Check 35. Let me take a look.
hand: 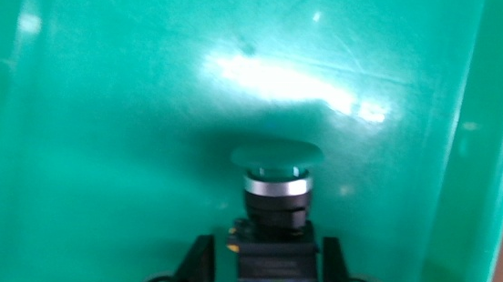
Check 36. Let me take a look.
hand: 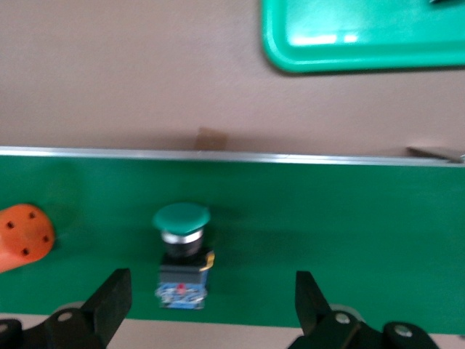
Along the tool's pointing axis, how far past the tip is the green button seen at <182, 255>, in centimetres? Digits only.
4.1
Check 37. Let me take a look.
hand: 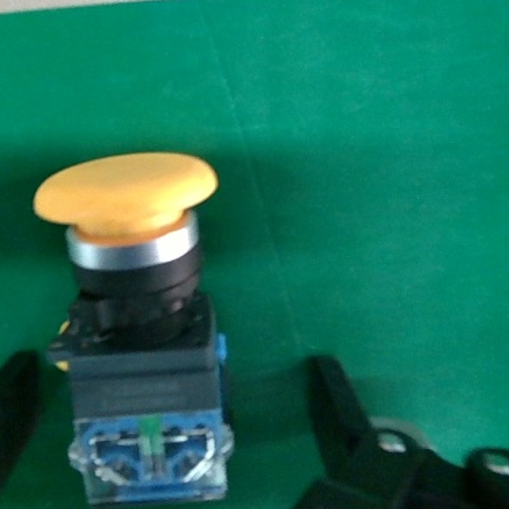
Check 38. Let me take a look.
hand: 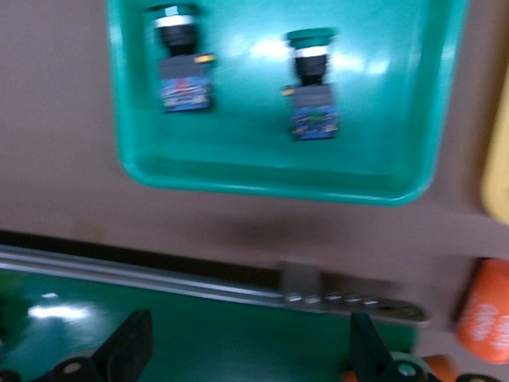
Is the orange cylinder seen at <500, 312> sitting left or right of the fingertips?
right
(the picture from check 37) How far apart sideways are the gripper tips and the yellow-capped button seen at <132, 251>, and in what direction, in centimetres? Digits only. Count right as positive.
-0.6
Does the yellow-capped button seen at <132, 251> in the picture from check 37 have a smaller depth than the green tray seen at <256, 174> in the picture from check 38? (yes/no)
yes
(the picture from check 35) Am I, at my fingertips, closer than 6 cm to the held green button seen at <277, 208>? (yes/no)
yes
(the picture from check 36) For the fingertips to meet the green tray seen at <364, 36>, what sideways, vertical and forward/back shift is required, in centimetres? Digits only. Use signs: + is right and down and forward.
[12.6, -17.1, 10.0]
